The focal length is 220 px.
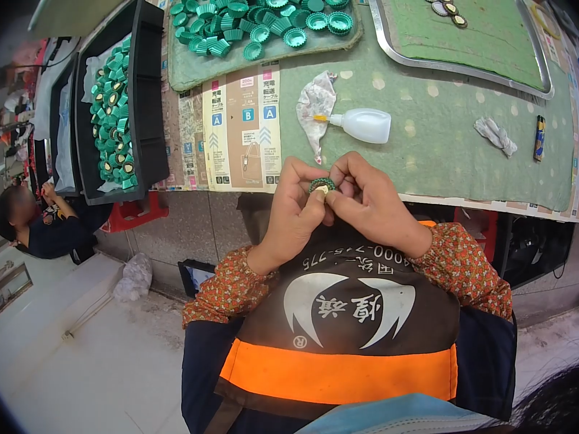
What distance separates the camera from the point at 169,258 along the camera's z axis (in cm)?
164.5

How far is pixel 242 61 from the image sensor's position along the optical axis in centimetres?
28.2

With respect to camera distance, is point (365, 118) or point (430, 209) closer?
point (365, 118)

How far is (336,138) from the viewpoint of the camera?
11.63 inches

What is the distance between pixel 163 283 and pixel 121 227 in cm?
91.1

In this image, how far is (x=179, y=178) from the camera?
15.68 inches

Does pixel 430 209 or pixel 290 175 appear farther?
pixel 430 209

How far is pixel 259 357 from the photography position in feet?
0.700

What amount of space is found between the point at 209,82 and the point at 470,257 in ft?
1.624

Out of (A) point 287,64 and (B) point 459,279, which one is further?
(A) point 287,64

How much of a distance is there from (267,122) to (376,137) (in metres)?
0.159

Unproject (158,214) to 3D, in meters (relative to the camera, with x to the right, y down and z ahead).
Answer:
(-0.903, -0.019, 1.351)

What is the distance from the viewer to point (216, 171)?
0.365m

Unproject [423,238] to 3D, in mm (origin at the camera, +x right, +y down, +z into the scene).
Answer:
(160, 26, 231)

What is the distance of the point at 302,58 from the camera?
10.33 inches

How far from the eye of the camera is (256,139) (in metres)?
0.326

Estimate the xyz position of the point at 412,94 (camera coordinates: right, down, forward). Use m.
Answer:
(0.168, -0.169, 0.240)

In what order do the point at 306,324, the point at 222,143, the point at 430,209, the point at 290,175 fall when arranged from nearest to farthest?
the point at 306,324 < the point at 290,175 < the point at 222,143 < the point at 430,209

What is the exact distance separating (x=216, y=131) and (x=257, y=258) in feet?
0.717

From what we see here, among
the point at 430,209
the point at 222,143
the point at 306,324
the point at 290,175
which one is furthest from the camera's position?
the point at 430,209

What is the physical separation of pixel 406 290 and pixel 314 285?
119mm

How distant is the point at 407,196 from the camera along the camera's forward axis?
0.958 feet

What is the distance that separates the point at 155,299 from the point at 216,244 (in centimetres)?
87.9
